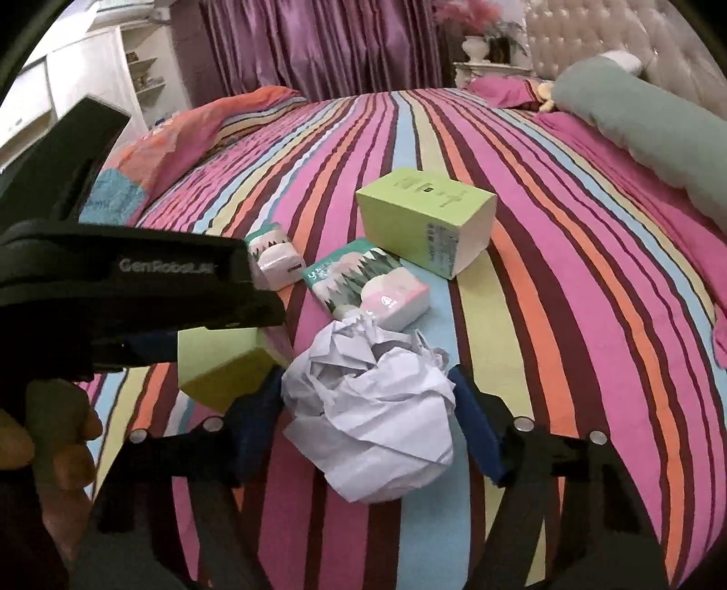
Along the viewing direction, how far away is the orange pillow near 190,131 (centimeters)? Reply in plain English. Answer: Somewhere near 53.9 cm.
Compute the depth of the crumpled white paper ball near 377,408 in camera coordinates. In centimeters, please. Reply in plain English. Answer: 8.0 cm from the camera.
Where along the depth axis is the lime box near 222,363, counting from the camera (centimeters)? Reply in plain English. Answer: I'd say 11.2 cm.
